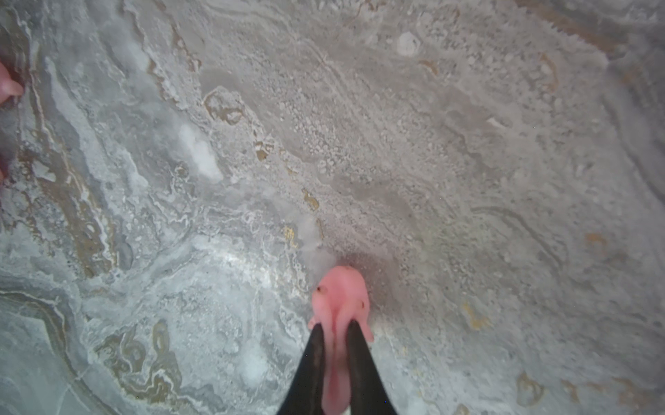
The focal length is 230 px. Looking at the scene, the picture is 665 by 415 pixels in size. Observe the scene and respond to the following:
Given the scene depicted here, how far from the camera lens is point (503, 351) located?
0.377 ft

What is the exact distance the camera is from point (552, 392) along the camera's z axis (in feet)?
0.374

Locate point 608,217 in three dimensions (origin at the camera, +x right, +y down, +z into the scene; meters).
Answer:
(0.126, 0.006, 0.106)

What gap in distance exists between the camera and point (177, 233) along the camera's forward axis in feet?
0.419

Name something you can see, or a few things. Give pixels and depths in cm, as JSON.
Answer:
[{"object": "pink pig", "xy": [339, 298], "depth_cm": 9.6}]

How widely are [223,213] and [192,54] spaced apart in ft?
0.255

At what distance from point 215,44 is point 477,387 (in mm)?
209

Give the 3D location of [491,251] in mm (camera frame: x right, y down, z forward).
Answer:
(76, 21, 112)

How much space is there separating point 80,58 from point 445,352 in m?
0.241

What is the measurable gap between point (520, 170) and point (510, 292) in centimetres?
5.5

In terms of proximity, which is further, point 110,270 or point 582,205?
point 110,270

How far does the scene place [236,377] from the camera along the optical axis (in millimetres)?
131

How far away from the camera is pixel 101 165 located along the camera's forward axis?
0.424 feet

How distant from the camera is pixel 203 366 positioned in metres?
0.132

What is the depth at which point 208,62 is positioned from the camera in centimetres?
11.9

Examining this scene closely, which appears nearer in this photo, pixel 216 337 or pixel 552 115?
pixel 552 115

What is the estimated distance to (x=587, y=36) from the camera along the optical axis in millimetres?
101
